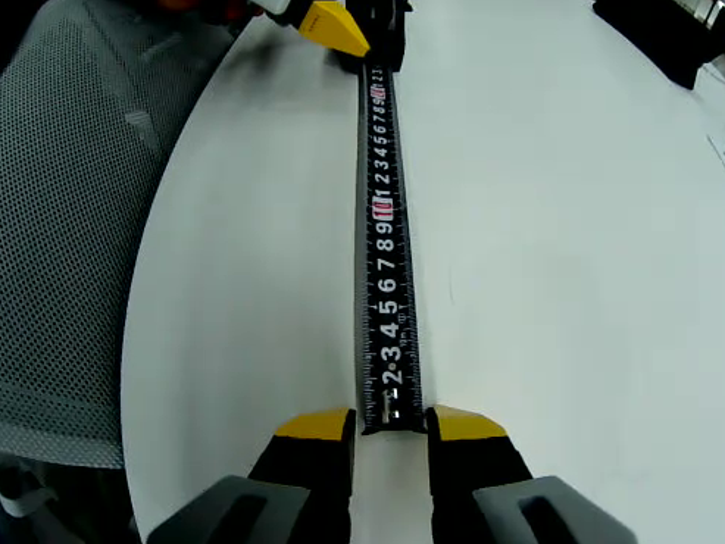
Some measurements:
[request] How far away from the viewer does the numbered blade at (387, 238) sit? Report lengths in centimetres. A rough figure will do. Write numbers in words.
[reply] fifteen centimetres
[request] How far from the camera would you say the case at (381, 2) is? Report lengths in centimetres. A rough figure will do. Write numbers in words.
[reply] sixteen centimetres
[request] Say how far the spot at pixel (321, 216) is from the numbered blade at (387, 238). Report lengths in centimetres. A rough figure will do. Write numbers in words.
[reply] four centimetres
